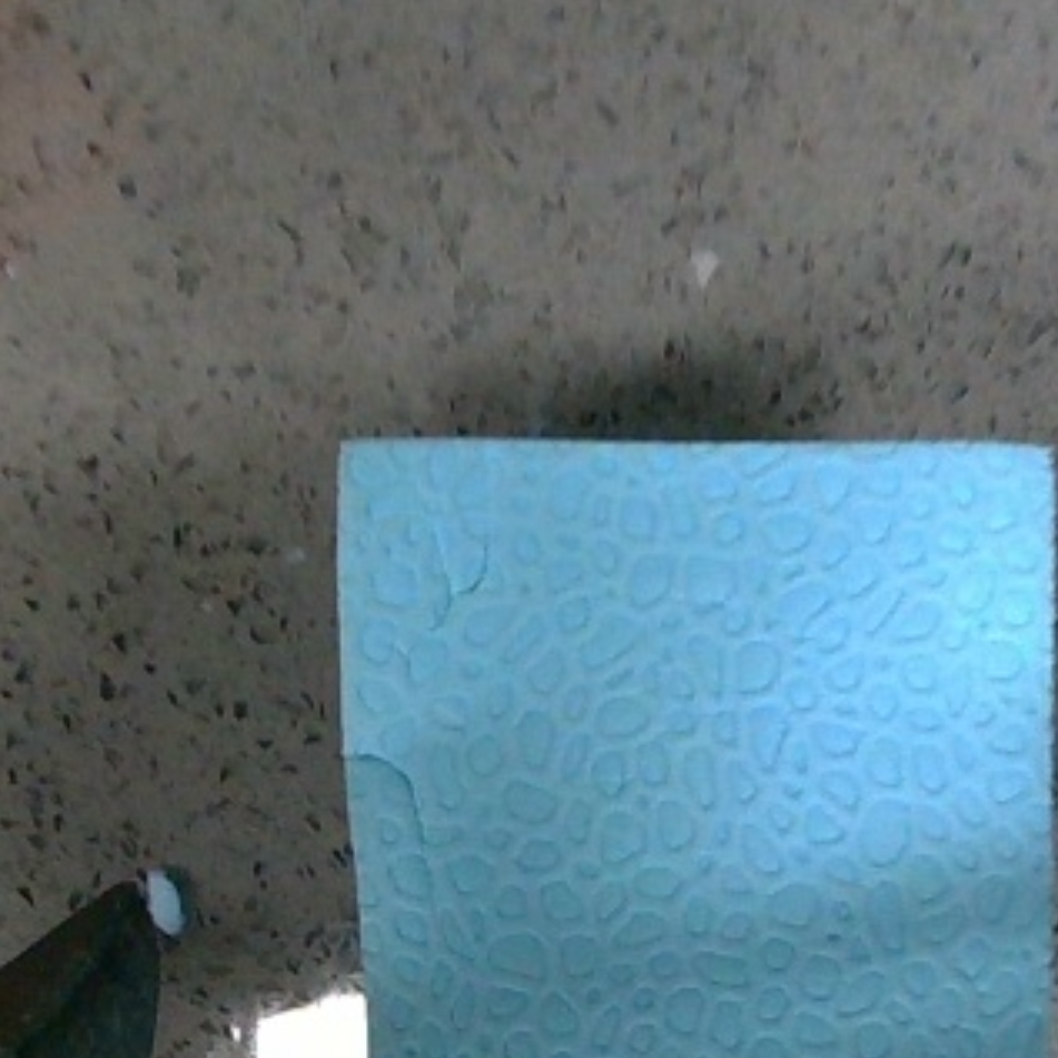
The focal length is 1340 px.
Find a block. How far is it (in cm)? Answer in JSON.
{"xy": [695, 712], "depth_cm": 10.7}
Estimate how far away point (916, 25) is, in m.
0.167
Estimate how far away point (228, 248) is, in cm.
16.2
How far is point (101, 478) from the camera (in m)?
0.161
